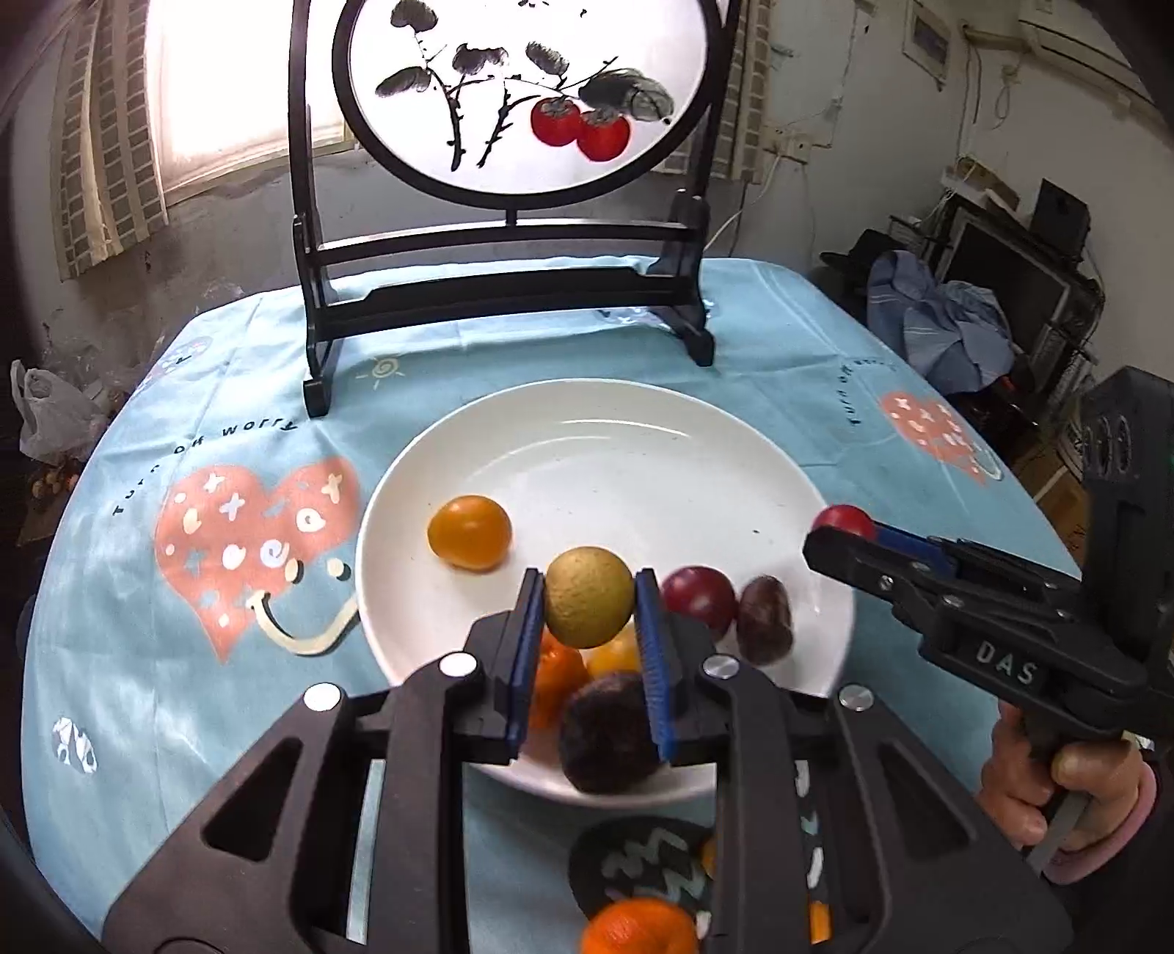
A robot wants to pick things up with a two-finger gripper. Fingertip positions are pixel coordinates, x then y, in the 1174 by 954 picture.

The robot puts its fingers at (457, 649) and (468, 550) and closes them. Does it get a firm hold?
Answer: No

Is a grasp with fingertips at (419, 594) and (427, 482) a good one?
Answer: No

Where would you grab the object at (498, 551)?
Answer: [[470, 608], [472, 492]]

